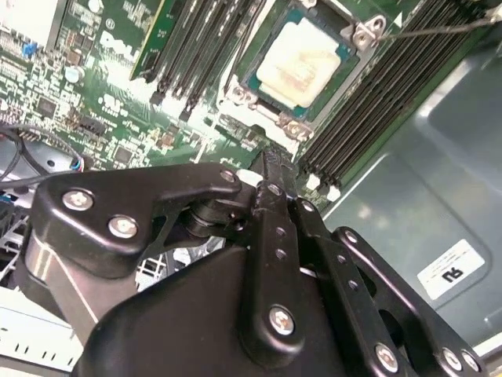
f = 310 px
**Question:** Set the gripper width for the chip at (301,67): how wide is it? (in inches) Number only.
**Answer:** 1.7

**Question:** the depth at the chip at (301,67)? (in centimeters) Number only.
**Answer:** 19.5

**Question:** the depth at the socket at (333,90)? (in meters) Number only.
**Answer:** 0.212

